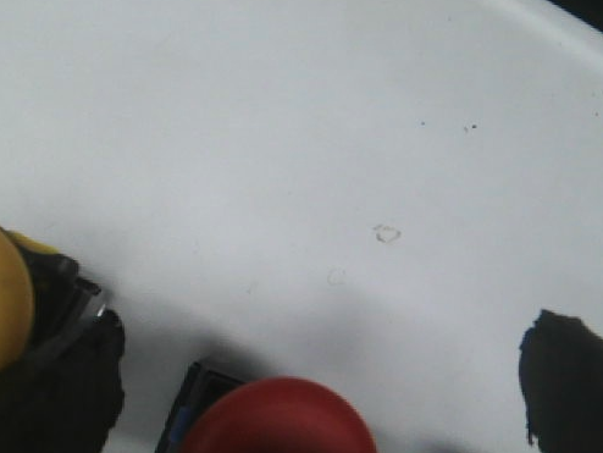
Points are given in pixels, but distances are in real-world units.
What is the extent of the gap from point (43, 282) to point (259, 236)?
0.247 feet

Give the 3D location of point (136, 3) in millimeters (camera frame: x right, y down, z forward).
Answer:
(-54, -73, 197)

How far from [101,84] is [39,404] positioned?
0.429 feet

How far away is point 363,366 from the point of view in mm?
193

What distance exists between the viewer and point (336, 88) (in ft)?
0.683

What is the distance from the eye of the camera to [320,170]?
20.2 centimetres

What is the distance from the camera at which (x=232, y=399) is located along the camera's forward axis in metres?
0.113

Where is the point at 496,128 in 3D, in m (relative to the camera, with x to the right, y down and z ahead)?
(0.073, -0.036, 0.220)

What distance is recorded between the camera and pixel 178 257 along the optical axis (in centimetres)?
18.6

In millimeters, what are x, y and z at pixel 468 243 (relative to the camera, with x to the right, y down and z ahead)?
(59, 6, 210)

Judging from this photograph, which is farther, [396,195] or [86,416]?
[396,195]

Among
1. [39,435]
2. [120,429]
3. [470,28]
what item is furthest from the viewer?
[470,28]

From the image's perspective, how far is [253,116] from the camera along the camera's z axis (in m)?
0.200

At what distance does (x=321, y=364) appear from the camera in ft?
0.624

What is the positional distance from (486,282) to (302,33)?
0.357 feet

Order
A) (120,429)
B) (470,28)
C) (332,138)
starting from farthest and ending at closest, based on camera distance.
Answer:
(470,28)
(332,138)
(120,429)

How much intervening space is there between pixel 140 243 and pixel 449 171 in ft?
0.356

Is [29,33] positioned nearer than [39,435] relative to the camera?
No

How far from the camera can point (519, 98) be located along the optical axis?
8.87 inches

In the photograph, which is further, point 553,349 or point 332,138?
point 332,138

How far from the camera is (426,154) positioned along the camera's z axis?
212mm

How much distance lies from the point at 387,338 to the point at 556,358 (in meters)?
0.102

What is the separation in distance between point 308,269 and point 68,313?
79 mm
